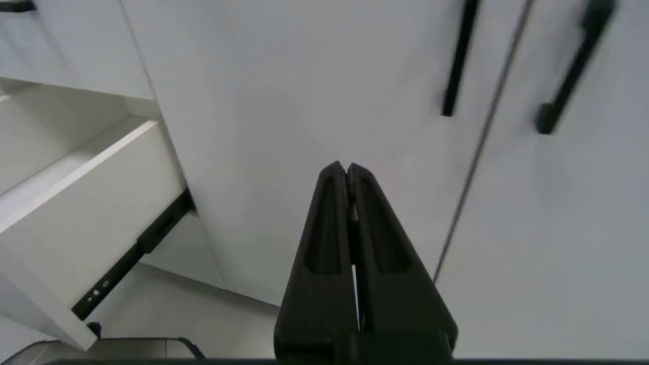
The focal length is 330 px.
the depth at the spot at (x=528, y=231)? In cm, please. 37.2 centimeters
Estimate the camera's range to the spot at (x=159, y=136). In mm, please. 473 millimeters
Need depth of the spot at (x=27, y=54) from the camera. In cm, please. 45.9 centimeters
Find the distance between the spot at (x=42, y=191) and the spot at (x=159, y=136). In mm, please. 286 millimeters
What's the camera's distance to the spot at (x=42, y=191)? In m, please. 0.574 meters
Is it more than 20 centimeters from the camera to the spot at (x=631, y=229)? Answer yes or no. yes
